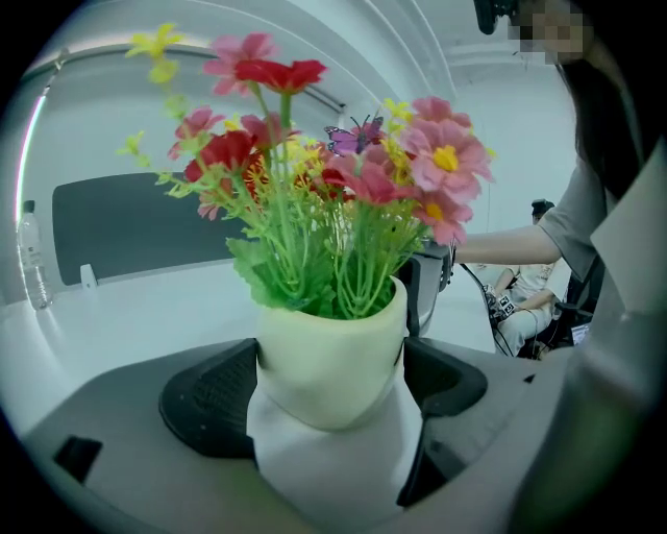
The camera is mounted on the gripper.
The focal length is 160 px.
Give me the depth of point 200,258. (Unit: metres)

Somewhere near 0.366 m.

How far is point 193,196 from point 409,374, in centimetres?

Close to 54.2 cm.

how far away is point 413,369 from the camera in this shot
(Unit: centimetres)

6.8 cm from the camera.

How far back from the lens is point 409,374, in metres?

I'd say 0.071 m.

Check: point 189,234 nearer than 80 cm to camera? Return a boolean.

True

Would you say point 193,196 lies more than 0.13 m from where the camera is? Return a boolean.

True

